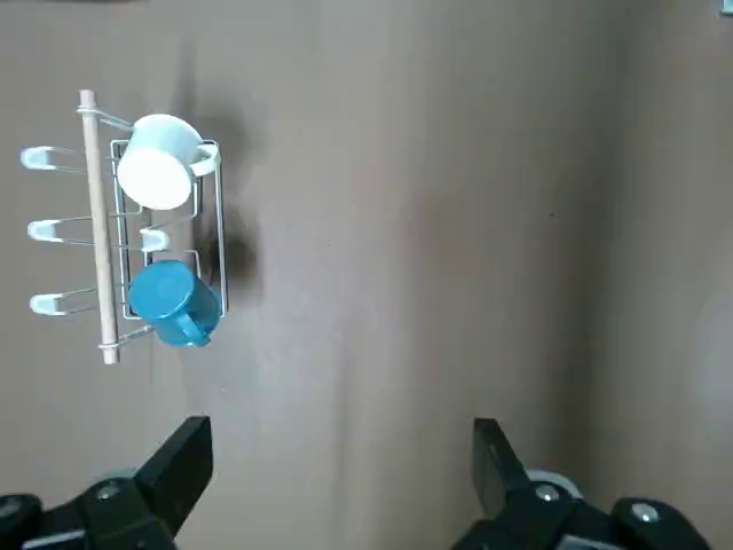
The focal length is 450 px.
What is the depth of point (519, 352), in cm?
60.9
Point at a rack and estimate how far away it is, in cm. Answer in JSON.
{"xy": [100, 228], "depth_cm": 40.3}
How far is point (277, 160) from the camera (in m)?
0.57
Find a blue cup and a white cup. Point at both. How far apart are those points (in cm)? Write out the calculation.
Blue cup: pixel (174, 303), depth ≈ 42.4 cm
White cup: pixel (163, 160), depth ≈ 40.5 cm
Difference in the image plane ≈ 13.1 cm
Depth difference = 42.4 − 40.5 = 1.9 cm
Distance = √(difference in the image plane² + depth difference²) = √(13.1² + 1.9²) = 13.2 cm
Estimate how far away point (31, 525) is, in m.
0.09
